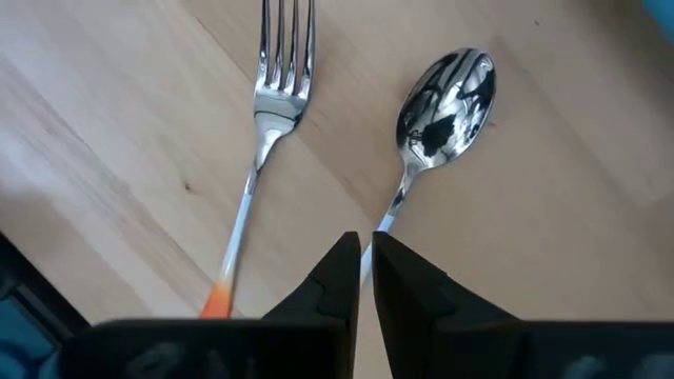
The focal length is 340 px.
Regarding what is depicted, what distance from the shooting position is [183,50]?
0.16 metres

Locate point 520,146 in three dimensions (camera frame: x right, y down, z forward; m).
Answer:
(0.080, -0.018, 0.146)

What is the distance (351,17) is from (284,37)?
31 millimetres

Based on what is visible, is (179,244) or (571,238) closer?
(571,238)

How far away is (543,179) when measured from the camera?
0.15m

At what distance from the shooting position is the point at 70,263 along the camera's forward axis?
20.0 centimetres

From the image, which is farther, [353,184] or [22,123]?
[22,123]

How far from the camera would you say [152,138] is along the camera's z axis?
0.572ft

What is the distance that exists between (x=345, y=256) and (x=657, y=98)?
145mm

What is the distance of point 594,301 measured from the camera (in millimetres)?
154

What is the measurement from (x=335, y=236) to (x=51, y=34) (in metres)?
0.18

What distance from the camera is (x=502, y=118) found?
145 millimetres

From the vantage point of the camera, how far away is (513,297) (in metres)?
0.16

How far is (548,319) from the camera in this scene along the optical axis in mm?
160

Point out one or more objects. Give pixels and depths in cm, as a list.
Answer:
- spoon (448,95): 12.9 cm
- fork (276,95): 15.8 cm

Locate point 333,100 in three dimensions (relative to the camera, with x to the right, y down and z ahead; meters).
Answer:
(-0.001, -0.040, 0.155)

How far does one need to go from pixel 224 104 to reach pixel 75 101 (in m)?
0.08
